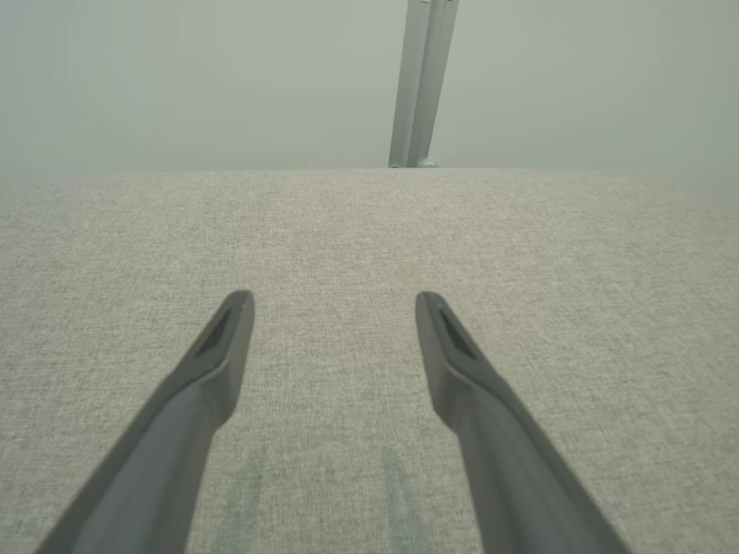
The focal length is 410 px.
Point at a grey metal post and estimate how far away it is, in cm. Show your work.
Pixel: (421, 80)
Edge pixels: (398, 79), (442, 84)
Size in the image = sqrt((442 - 398)^2 + (84 - 79)^2) = 44 px
Actual size: about 6.8 cm
Depth = focal length * actual size / size in the image = 410 * 6.8 / 44 = 63.4 cm
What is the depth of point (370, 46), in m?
0.550
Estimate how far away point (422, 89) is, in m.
0.602
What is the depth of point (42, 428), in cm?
14.5
